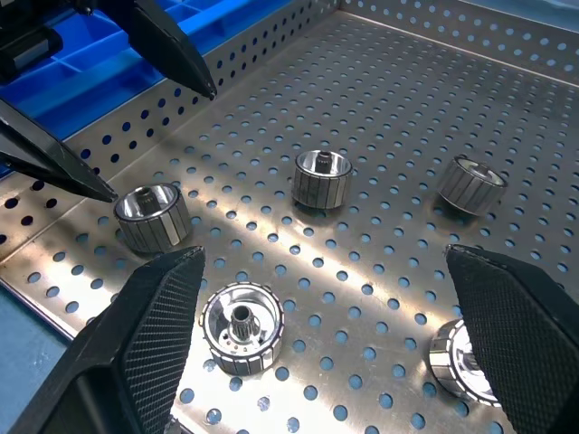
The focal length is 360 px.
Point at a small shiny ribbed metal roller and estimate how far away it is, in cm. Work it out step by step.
Location: (151, 214)
Edge pixels: (122, 231), (185, 205)
Size in pixels = sqrt((185 - 122)**2 + (231 - 205)**2) = 68 px
Real size ~ 3.6 cm
Distance = focal length * real size / size in pixels = 360 * 3.6 / 68 = 19.1 cm
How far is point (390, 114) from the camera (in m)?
0.32
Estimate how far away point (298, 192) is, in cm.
23.0
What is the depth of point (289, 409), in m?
0.17
